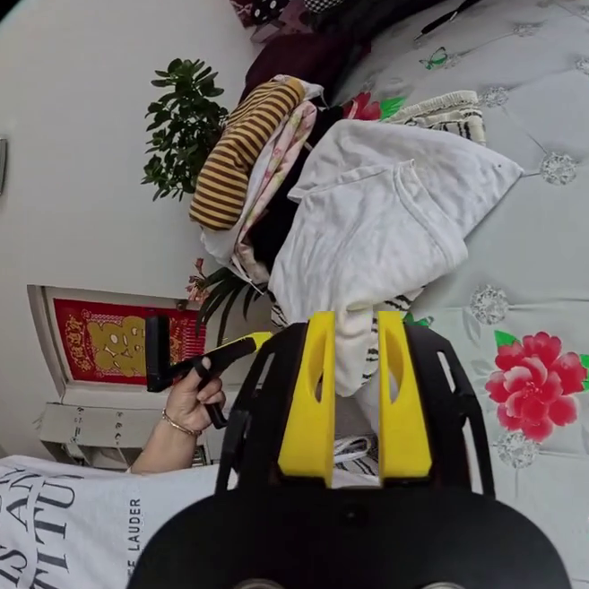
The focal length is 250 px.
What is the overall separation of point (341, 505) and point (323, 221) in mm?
381

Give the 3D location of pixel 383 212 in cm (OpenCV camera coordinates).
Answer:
(10.3, -10.0, 28.2)

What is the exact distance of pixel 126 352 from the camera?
2110mm

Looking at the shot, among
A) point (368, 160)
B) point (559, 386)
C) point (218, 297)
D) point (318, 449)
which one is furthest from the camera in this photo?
point (218, 297)

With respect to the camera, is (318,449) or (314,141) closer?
(318,449)

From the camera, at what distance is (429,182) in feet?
0.840

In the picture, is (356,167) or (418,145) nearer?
(418,145)

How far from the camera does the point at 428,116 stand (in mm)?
266

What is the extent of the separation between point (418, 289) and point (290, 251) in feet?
0.820

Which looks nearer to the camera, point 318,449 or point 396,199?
point 318,449

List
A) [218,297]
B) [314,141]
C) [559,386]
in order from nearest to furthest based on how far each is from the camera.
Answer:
[559,386] < [314,141] < [218,297]

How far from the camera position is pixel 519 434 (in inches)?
5.60

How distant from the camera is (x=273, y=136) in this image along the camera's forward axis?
0.469m

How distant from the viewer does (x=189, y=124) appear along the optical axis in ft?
2.734

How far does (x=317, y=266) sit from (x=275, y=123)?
32.6cm

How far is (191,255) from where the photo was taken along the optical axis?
1.648 m

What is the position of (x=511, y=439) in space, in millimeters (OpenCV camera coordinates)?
(195, 132, 147)

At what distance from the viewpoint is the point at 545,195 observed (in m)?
0.156

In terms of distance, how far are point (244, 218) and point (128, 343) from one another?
219.1 cm

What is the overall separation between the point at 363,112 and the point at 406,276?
0.448 meters

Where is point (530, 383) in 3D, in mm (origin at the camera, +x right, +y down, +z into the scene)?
(207, 76, 149)

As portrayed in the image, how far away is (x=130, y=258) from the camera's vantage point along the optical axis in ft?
5.193

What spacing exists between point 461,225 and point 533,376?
0.168 meters
